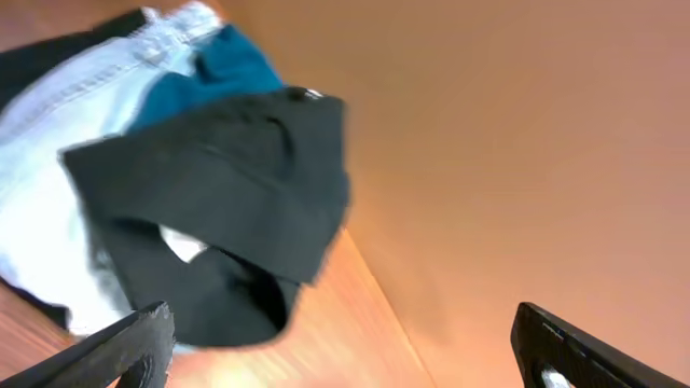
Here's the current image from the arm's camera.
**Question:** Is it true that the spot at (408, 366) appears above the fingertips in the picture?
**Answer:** No.

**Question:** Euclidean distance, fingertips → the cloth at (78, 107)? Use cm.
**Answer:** I estimate 27.5 centimetres.

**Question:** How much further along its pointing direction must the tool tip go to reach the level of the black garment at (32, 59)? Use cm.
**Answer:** The black garment at (32, 59): 24.1 centimetres.

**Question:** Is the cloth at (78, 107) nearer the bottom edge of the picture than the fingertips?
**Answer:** No.

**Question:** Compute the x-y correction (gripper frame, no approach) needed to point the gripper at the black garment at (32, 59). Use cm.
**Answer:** Go 26.4 centimetres to the left and 4.6 centimetres up.

